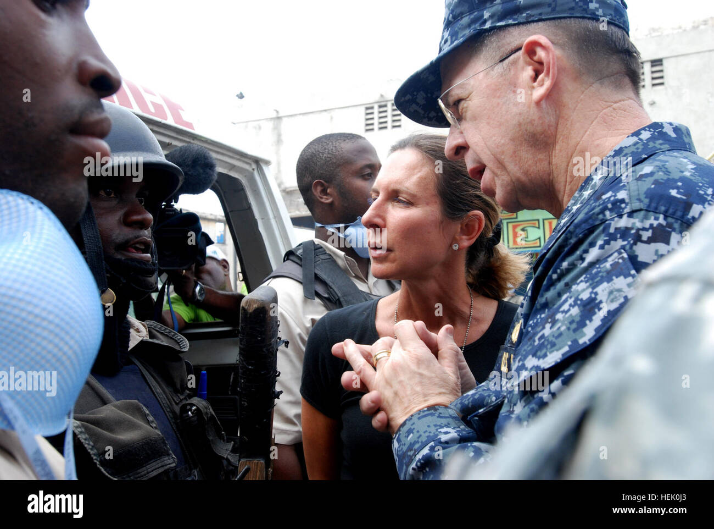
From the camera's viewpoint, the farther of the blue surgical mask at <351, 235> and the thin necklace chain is the blue surgical mask.
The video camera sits 5 feet from the camera.
